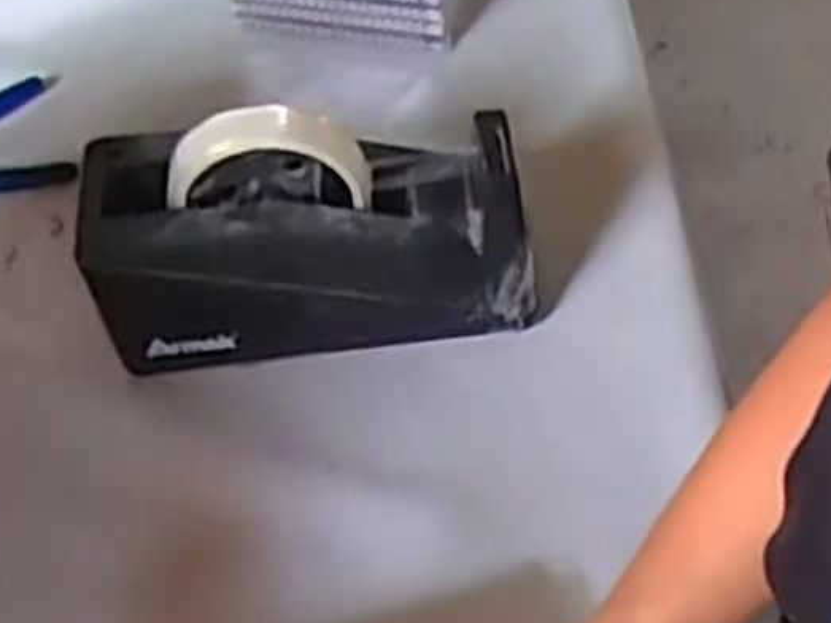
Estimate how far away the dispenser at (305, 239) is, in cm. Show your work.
Endpoints: (75, 257), (523, 204)
True size ~ 21.2 cm
Size in pixels = sqrt((523 - 75)**2 + (257 - 204)**2) = 451 px
Focal length ~ 1240 px
Distance = focal length * true size / size in pixels = 1240 * 21.2 / 451 = 58.3 cm
